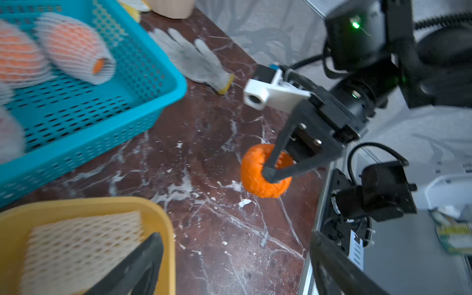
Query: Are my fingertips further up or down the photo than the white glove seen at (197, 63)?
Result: Down.
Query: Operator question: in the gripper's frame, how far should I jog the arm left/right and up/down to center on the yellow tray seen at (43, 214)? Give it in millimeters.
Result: Left: 184 millimeters, then down: 37 millimeters.
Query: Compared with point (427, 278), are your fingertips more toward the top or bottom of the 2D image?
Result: Top.
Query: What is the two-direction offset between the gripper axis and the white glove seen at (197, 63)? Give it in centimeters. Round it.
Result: Left: 9 centimeters, then up: 8 centimeters.
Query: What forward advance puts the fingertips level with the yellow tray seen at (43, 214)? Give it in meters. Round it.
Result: 0.05 meters.
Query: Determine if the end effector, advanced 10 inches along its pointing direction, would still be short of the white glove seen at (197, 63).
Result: Yes.
